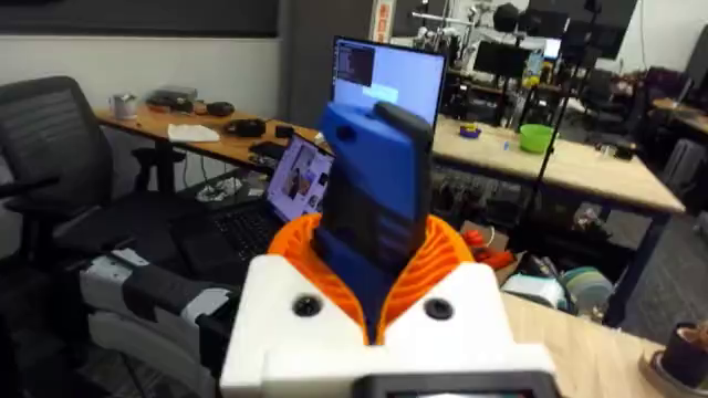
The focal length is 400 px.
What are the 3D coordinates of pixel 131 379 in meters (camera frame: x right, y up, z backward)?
(-0.841, -0.692, -1.492)

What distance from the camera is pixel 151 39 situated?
2.09m

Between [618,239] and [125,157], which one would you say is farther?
[618,239]

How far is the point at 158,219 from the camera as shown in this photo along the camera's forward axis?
1612mm

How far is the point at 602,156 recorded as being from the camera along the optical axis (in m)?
2.51

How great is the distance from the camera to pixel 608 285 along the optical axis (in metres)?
1.05

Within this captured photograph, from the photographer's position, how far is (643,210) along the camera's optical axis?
1920 mm

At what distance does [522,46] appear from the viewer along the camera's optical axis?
16.971 feet

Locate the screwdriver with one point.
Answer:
(376, 188)

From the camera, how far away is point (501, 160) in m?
2.16

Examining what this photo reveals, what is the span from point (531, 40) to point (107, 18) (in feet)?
16.67

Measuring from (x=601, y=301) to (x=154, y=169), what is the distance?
76.83 inches

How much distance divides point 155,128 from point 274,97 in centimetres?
155.5

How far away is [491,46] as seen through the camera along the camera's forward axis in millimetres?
4947

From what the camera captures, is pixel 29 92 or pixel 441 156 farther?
pixel 441 156

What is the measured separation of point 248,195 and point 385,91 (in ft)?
5.05

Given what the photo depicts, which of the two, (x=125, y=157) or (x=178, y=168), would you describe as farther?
(x=178, y=168)

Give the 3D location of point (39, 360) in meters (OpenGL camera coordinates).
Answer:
(-1.184, -0.625, -1.497)
